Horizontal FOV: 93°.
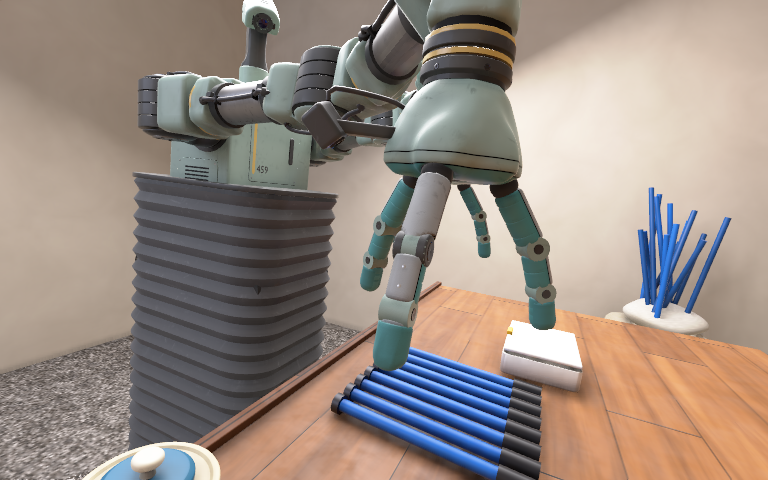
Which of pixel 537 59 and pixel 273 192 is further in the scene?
pixel 537 59

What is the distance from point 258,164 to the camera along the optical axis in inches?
31.23

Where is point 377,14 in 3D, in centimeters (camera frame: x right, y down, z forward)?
(-4.4, -151.2, 245.3)

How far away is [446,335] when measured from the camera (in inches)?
31.93

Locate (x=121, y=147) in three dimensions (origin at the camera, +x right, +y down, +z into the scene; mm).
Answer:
(-1456, -513, 2030)

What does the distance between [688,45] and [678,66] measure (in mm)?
102

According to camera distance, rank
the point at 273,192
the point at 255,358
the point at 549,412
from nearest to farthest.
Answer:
1. the point at 549,412
2. the point at 273,192
3. the point at 255,358

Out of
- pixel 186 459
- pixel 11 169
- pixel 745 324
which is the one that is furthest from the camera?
pixel 745 324

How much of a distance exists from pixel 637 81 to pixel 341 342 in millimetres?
2278

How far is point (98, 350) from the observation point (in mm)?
2010

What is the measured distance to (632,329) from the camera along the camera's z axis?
1005mm

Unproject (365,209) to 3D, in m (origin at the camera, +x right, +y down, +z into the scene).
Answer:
(-0.131, -0.216, 2.596)

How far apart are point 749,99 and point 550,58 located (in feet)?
3.062

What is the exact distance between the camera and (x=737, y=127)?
1766 millimetres

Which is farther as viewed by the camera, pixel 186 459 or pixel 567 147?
pixel 567 147

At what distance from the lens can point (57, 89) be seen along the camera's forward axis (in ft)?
5.692

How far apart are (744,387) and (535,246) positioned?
0.796 m

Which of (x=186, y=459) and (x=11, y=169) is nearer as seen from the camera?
(x=186, y=459)

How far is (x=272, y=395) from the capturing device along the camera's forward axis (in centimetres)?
49.2

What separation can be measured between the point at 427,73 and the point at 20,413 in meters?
2.078

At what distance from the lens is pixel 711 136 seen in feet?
5.930

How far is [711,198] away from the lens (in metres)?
1.825

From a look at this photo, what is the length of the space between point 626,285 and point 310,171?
2.166 metres
